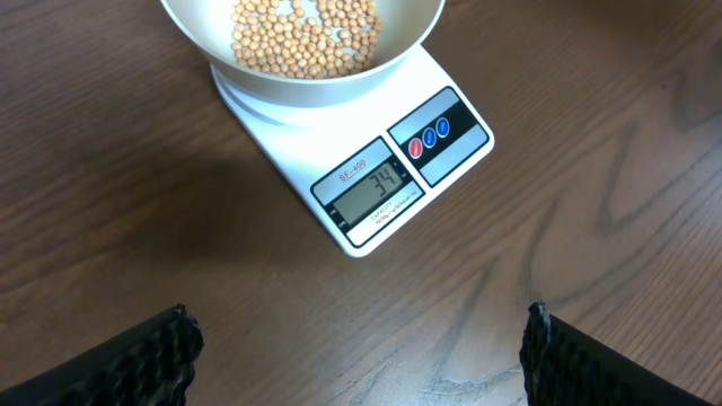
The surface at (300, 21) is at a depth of 0.272 m.
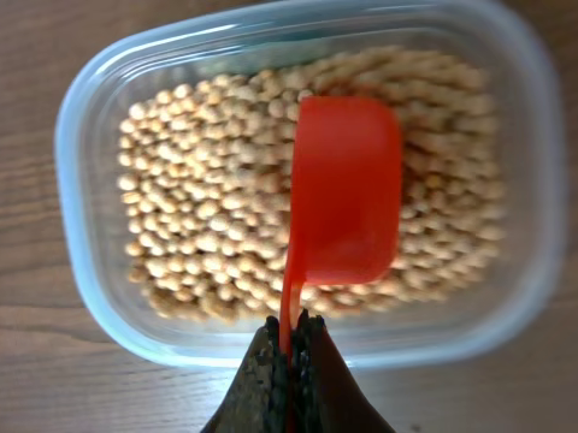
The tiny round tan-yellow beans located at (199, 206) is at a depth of 0.150 m.
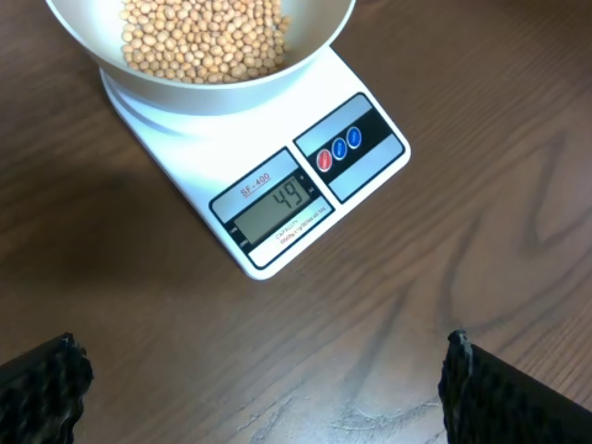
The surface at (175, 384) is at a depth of 0.245 m.
